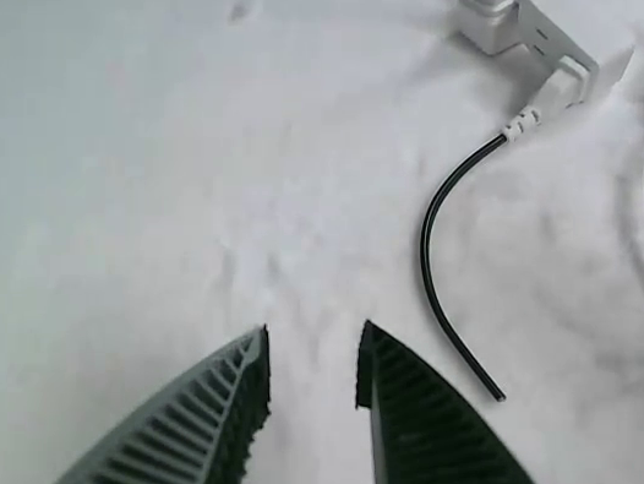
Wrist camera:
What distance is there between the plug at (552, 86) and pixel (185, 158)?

173 millimetres

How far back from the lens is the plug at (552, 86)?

228 millimetres

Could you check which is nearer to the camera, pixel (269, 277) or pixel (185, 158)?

Pixel (269, 277)

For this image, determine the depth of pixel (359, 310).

215 millimetres

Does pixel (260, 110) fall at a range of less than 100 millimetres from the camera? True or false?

False

